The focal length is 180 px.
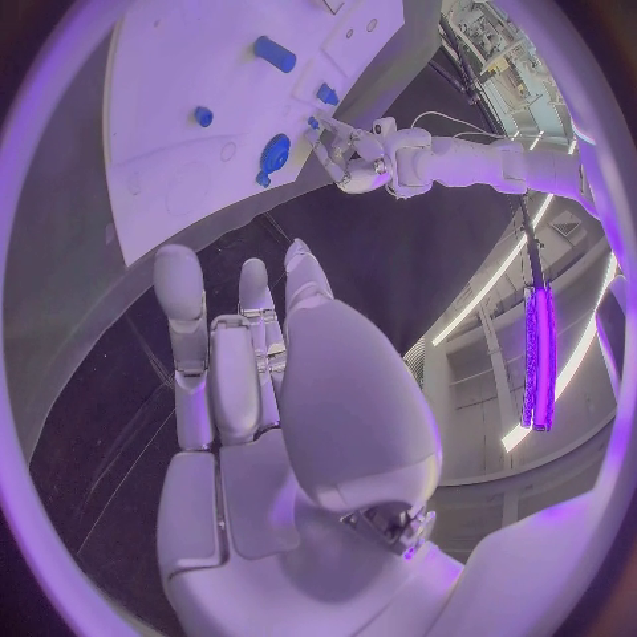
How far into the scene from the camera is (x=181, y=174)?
0.14 metres

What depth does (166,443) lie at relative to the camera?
483 mm

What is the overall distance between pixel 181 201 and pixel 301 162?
30.8cm

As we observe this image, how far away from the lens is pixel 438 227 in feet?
2.42

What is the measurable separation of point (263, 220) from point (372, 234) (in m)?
0.62

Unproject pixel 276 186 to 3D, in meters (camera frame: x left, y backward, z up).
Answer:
(0.081, -0.364, 0.240)

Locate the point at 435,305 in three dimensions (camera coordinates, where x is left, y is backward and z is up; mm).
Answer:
(-743, -925, 56)

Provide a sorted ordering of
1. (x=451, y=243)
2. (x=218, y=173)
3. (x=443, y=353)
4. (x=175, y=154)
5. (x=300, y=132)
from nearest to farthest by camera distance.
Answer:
(x=175, y=154)
(x=218, y=173)
(x=300, y=132)
(x=451, y=243)
(x=443, y=353)

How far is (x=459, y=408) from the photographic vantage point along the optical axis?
2.04 meters

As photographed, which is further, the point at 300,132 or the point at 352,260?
the point at 352,260

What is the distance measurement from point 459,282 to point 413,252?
0.34 meters

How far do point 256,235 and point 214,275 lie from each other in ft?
1.04

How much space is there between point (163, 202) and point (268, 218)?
0.90m

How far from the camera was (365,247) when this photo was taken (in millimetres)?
893

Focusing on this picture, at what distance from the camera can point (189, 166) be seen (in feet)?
0.47

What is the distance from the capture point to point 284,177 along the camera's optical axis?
1.181 feet

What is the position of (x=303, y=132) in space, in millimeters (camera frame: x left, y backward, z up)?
(17, -269, 281)

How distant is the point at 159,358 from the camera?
0.56 m

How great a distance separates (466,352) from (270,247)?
10.094 ft

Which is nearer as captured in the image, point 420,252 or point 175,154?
point 175,154

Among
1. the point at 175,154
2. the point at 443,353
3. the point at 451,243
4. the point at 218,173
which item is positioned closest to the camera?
the point at 175,154

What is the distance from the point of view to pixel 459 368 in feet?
7.40

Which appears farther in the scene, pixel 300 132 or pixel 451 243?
pixel 451 243
